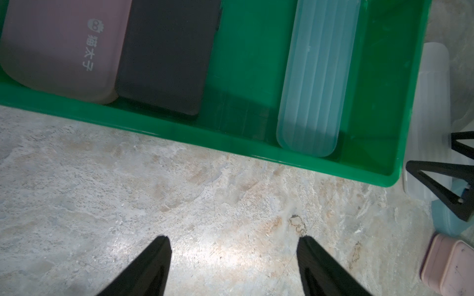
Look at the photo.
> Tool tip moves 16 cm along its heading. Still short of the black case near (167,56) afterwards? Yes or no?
No
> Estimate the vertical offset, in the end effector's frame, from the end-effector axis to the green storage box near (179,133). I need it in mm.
46 mm up
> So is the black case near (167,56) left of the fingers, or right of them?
Left
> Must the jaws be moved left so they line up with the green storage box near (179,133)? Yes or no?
Yes
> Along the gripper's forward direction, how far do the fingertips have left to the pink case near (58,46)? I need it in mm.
Around 79 mm
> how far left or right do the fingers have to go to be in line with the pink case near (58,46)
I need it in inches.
5 in left
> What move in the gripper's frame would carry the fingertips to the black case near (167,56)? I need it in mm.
56 mm left, 90 mm up, 92 mm forward
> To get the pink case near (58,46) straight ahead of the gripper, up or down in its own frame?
Up
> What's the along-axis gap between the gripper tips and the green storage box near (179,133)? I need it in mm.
Around 42 mm
